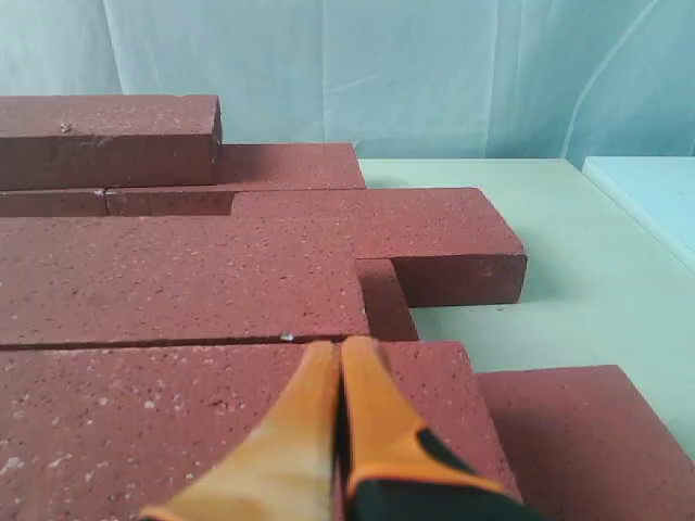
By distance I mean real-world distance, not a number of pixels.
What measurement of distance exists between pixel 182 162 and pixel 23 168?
13.2 cm

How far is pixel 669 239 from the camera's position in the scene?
0.532 m

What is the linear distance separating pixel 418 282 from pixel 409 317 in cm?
7.9

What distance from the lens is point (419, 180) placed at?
64.6cm

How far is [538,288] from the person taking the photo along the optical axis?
46.9 cm

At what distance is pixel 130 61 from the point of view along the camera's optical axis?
2.113 feet

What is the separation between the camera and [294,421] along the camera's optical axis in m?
0.082

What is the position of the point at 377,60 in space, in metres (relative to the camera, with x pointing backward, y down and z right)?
(-0.662, -0.218, 0.038)

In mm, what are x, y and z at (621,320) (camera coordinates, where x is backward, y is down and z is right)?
(-435, 67, 222)

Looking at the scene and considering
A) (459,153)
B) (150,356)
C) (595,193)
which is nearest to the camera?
(150,356)

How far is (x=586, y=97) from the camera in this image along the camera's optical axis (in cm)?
70.7

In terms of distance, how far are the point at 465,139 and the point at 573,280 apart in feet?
0.987

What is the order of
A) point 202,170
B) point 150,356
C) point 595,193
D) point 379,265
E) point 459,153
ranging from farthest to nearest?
point 459,153 → point 595,193 → point 202,170 → point 379,265 → point 150,356

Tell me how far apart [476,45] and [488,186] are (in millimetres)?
176

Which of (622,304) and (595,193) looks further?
(595,193)

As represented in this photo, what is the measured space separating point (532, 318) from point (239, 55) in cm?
45.3

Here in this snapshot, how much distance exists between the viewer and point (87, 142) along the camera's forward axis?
1.509 ft

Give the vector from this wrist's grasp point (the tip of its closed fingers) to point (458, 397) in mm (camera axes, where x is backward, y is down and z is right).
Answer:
(-83, 29, 43)

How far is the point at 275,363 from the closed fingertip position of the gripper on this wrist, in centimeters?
9.2

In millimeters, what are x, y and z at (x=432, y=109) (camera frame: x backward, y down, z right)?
(-699, -167, 113)

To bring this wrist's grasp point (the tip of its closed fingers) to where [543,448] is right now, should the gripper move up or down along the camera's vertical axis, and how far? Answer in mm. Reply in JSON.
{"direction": "down", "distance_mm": 73}

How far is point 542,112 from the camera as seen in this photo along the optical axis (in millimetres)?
713

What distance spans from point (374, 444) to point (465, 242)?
1.200 feet

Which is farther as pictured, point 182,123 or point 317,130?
point 317,130

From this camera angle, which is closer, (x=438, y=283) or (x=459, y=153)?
(x=438, y=283)

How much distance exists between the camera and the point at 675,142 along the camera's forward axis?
75.0 cm

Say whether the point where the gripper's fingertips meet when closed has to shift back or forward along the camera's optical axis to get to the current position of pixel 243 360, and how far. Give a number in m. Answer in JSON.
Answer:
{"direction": "forward", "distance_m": 0.087}
